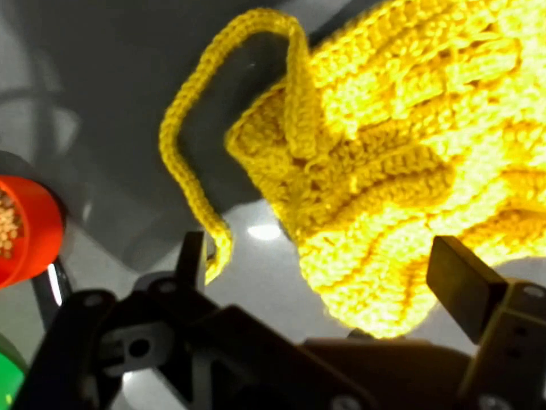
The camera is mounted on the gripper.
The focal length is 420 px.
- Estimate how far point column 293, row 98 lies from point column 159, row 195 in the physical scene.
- roughly 10.4 centimetres
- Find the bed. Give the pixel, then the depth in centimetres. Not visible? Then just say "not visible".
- not visible
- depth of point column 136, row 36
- It's roughly 22.2 centimetres from the lens.
